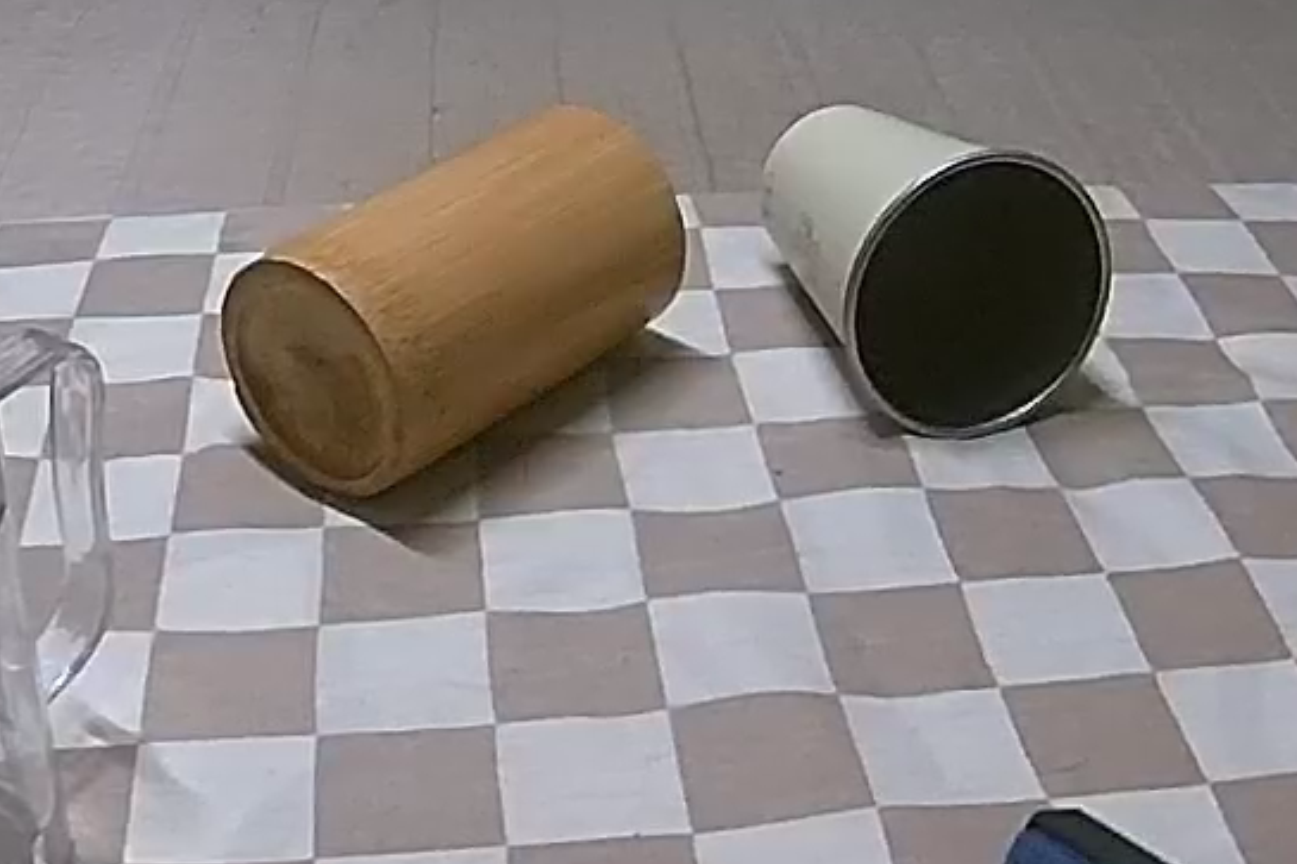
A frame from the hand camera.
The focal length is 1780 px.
**Looking at the bamboo cup near x=448, y=298, how wide is it? Use cm.**
It measures about 6.7 centimetres.

**Give the true size of the bamboo cup near x=448, y=298 along its longest axis. Use cm.**
It comes to about 13.4 centimetres.

**From the bamboo cup near x=448, y=298, how far is the checkered cloth near x=541, y=848? Use cm.**
Best guess: 14.9 centimetres.

**checking depth order, the checkered cloth near x=541, y=848 or the bamboo cup near x=448, y=298 nearer the camera?**
The checkered cloth is the nearer one.

